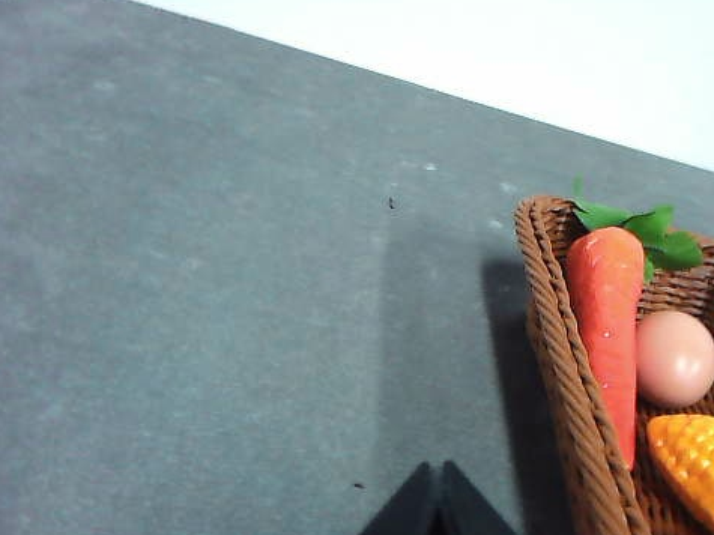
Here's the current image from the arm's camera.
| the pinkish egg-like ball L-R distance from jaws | Right: 11.4 cm |
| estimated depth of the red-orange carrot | 35.2 cm |
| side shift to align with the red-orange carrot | Right: 8.5 cm |
